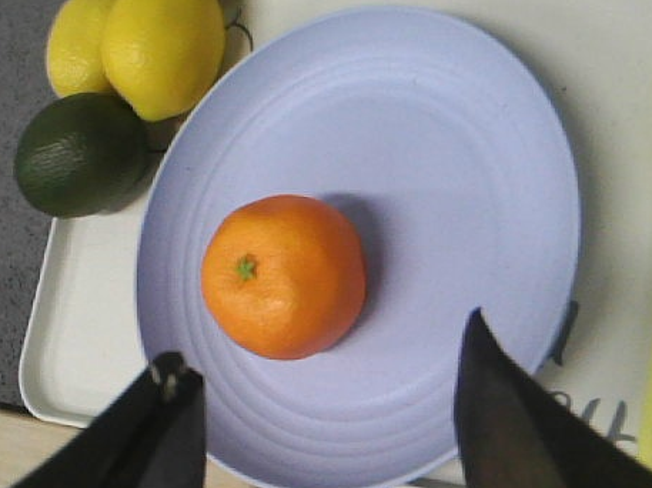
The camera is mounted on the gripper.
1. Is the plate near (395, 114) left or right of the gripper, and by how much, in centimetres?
It's 4 cm to the right.
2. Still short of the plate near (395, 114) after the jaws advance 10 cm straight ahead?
yep
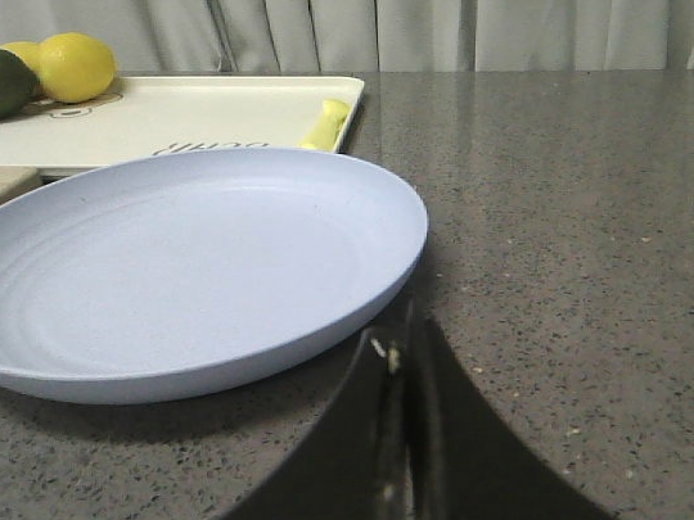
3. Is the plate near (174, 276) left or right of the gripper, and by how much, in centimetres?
It's 11 cm to the left.
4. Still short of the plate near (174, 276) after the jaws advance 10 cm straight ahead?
yep
